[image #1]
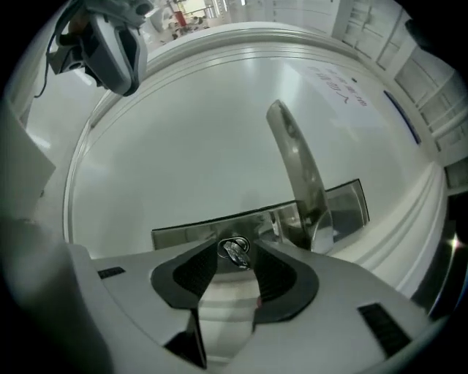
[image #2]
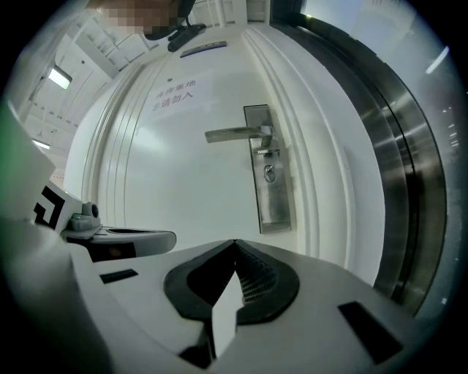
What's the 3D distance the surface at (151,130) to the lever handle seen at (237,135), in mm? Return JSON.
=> {"value_mm": 327}
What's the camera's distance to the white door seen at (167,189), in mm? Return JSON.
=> {"value_mm": 270}
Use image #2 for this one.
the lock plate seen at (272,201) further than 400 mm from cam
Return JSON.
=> {"value": false}
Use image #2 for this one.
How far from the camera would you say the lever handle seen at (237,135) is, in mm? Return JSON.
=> {"value_mm": 197}
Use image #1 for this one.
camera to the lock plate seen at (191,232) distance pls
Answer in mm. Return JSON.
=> {"value_mm": 137}
